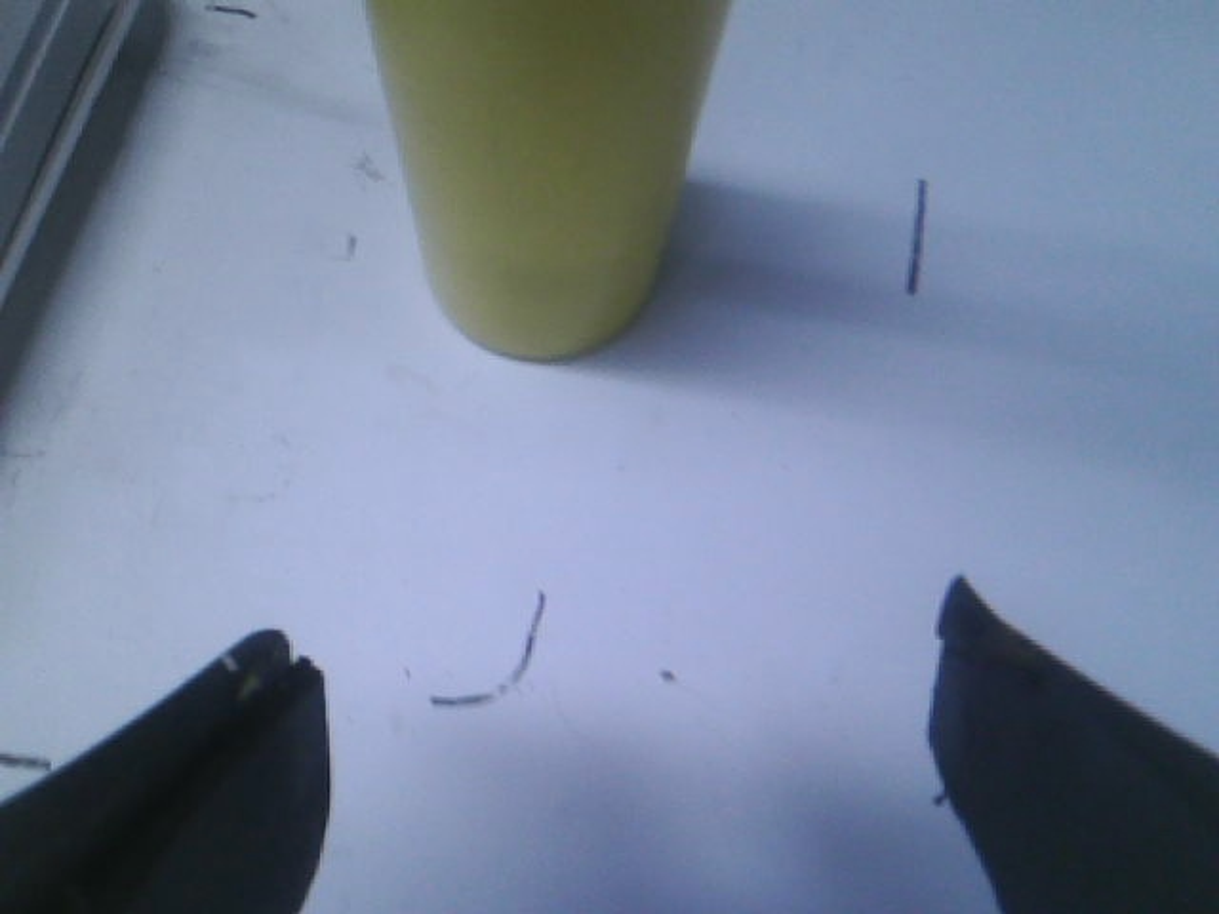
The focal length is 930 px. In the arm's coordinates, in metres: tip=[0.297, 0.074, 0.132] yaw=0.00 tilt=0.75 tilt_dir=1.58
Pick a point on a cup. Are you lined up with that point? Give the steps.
Cup: pixel (547, 113)
Spot straight below the gripper: (623, 748)
Gap right in the picture: about -0.009 m
Gap up in the picture: about 0.091 m
Picture right, in the arm's axes = (cos(yaw), sin(yaw)) = (cos(0.00), sin(0.00)) = (1.000, 0.000)
Picture up, in the arm's axes = (-sin(yaw), cos(yaw)) = (0.000, 1.000)
Move = gap right * picture right + gap up * picture up = -0.009 * (1.000, 0.000) + 0.091 * (0.000, 1.000) = (-0.009, 0.091) m
Target = tip + move = (0.297, 0.074) + (-0.009, 0.091) = (0.288, 0.165) m
Length of the move = sqrt((-0.009)^2 + 0.091^2) = 0.091 m
Lined up (within 0.02 m)? 0.091 >= 0.02, so no
